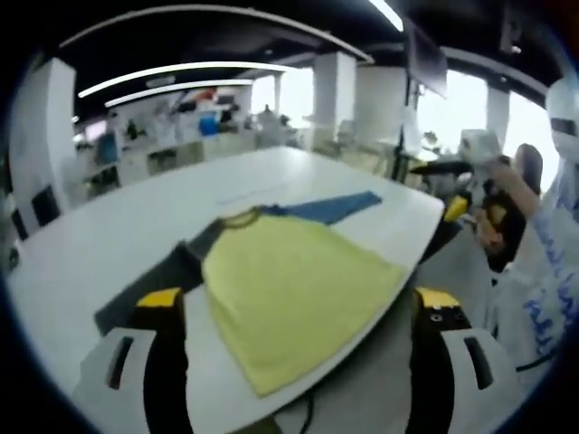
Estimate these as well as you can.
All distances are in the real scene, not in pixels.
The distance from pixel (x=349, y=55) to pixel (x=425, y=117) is 2.40 m.
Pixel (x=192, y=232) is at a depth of 0.48 m.
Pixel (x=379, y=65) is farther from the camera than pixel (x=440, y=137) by 0.80 m.
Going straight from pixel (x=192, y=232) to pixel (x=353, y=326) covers 0.45 m.
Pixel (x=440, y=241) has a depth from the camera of 0.47 m.
